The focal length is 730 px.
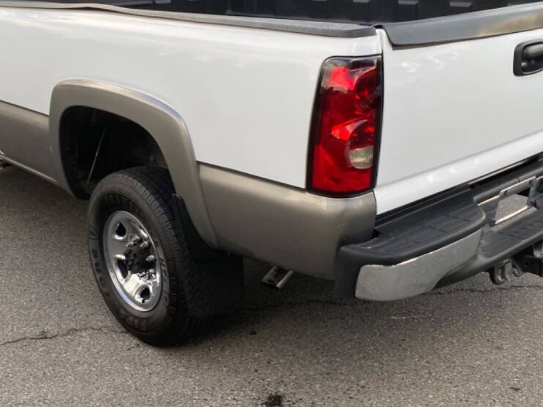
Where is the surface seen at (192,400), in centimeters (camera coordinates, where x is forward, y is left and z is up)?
(298, 32, -80)

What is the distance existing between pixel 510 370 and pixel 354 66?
162 cm

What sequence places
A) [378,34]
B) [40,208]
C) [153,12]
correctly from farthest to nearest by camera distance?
[40,208]
[153,12]
[378,34]

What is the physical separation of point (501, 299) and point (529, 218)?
2.61 feet

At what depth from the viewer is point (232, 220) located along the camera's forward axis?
9.02 feet

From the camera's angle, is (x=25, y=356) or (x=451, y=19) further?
(x=25, y=356)

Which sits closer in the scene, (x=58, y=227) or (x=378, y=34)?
(x=378, y=34)

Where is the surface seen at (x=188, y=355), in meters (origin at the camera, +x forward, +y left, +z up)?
(3.31, 0.38, -0.68)

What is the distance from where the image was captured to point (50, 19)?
341 cm

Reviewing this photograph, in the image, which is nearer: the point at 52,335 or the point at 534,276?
the point at 52,335

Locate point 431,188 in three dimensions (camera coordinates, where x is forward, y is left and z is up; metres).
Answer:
(2.74, -0.59, 0.06)

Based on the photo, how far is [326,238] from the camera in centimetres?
250

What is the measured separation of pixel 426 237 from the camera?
2.59 m

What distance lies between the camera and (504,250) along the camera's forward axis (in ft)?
9.60

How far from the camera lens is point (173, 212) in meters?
3.04

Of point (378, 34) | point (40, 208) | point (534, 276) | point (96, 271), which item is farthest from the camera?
point (40, 208)

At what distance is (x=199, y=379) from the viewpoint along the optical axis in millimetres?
3131

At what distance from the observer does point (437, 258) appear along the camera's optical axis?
8.45 ft

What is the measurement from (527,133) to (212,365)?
168 centimetres

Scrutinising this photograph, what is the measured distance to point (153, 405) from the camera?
9.65 ft

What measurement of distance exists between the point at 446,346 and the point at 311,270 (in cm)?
111

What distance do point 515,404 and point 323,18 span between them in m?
2.84

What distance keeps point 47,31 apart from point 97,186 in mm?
784
